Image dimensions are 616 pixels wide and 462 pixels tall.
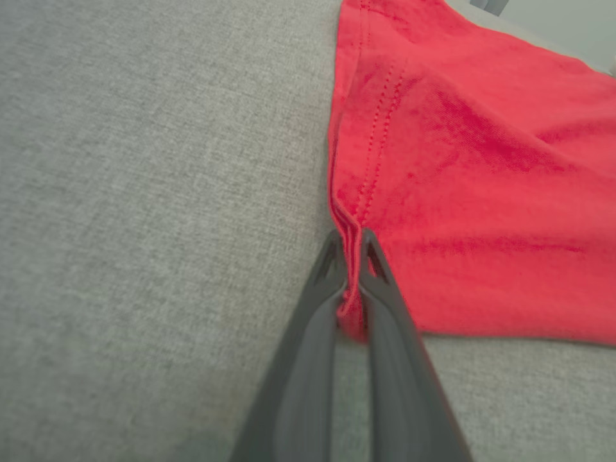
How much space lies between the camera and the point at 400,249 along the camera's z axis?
113 millimetres

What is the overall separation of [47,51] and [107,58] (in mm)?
22

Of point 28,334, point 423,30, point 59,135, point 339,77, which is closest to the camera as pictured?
point 28,334

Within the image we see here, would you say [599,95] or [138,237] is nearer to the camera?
[138,237]

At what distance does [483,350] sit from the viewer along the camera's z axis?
0.324ft

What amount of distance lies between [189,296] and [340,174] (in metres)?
0.07

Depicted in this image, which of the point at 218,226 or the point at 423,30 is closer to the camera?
the point at 218,226

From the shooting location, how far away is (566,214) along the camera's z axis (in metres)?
0.13

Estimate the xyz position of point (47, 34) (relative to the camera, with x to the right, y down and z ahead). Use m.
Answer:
(-0.106, -0.080, 0.130)

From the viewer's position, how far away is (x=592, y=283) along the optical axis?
0.402 feet

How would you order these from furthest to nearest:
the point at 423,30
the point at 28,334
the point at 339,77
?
the point at 423,30, the point at 339,77, the point at 28,334

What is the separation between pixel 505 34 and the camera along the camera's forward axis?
20.7 centimetres

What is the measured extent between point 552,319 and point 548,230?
0.04 metres

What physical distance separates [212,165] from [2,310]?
6.9 centimetres

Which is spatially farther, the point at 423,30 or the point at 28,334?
the point at 423,30

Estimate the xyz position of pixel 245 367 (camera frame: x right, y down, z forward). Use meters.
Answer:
(-0.017, 0.037, 0.088)

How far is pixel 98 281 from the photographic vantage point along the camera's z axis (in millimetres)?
92

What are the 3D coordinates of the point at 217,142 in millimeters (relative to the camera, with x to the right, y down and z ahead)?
(-32, -33, 117)

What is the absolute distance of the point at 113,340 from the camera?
0.09 m

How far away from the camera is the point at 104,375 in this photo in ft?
0.28

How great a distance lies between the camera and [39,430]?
78 mm

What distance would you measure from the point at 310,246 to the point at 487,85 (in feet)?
0.52
